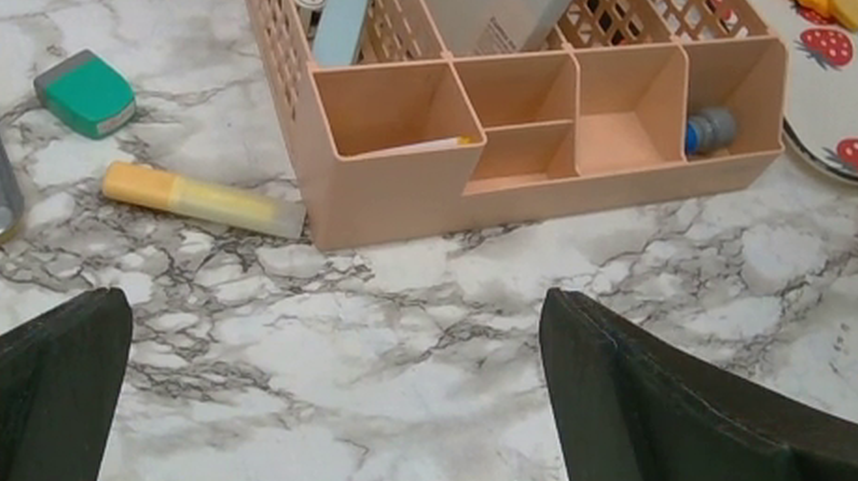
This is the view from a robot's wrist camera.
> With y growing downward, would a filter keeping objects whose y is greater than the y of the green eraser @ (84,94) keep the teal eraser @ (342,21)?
No
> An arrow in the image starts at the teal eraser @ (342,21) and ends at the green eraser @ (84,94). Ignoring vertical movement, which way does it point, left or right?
Left
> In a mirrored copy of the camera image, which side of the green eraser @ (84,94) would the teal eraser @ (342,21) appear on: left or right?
Left
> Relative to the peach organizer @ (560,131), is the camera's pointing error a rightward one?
No
